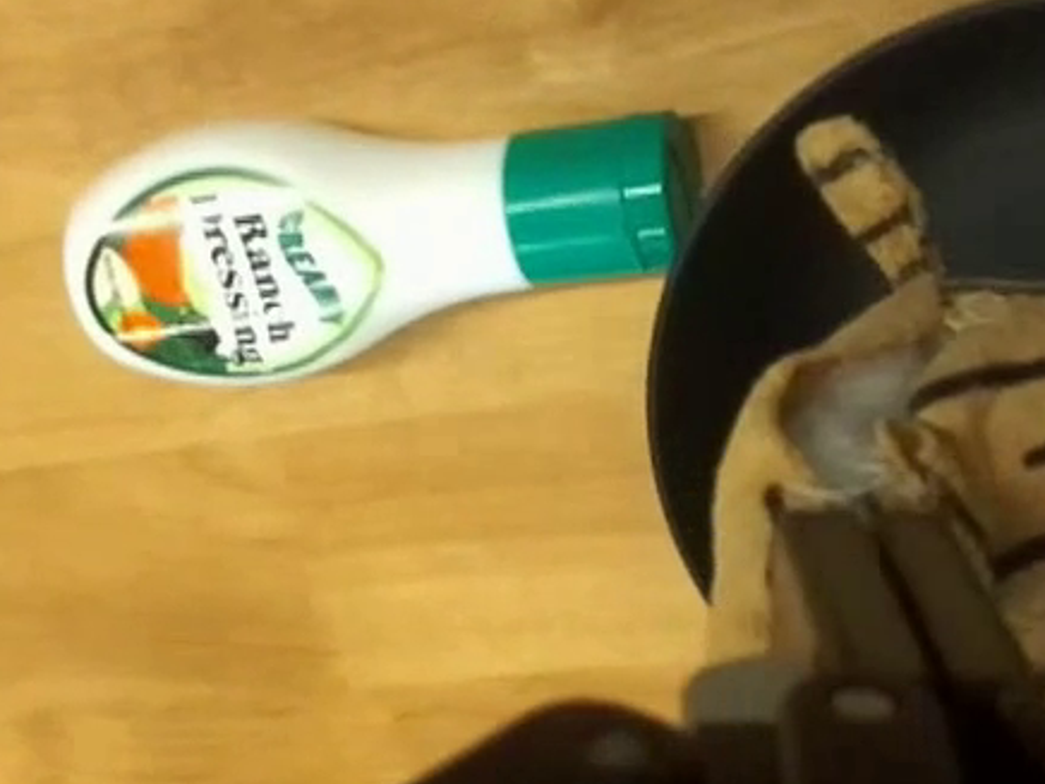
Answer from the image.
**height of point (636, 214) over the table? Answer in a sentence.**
Its height is 3.4 cm.

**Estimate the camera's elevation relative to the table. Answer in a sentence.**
The camera is at 39.9 cm.

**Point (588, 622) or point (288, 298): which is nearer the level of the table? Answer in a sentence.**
It's point (588, 622).

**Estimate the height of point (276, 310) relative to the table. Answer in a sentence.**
Its height is 4.1 cm.

